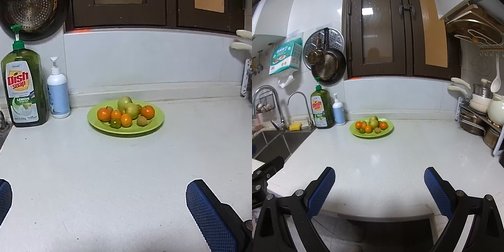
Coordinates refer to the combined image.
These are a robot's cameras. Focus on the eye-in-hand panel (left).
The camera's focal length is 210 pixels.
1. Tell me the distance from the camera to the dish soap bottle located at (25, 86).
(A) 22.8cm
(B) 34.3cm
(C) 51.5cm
(C)
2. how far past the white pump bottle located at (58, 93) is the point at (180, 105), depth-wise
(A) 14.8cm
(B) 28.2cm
(A)
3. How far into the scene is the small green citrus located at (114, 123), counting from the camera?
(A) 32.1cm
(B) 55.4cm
(B)
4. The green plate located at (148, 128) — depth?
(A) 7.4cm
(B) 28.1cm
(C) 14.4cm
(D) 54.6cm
(D)
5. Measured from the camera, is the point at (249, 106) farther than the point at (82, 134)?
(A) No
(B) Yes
(B)
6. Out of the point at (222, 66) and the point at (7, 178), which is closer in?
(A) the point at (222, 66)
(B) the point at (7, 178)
(B)
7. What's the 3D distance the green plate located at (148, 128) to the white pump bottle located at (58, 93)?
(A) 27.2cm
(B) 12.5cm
(A)
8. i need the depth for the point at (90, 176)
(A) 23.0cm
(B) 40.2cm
(B)
